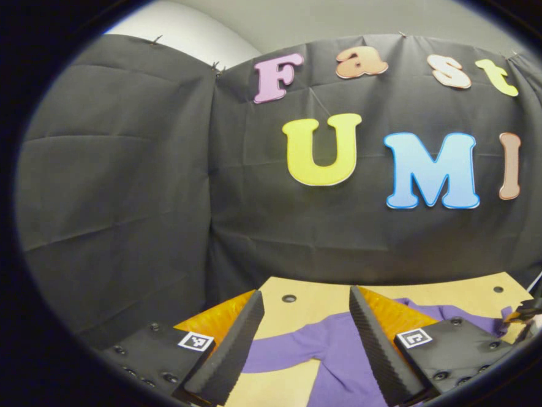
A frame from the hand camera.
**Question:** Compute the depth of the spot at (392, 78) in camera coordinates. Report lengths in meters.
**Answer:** 0.563 m

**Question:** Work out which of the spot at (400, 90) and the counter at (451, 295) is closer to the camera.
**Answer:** the counter at (451, 295)

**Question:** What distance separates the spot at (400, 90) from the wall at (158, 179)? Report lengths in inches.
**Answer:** 48.5 in

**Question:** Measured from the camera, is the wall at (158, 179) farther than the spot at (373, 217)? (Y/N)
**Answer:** Y

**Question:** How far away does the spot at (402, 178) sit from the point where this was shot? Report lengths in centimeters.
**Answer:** 59.9 cm

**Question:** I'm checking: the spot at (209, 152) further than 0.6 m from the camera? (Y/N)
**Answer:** Y

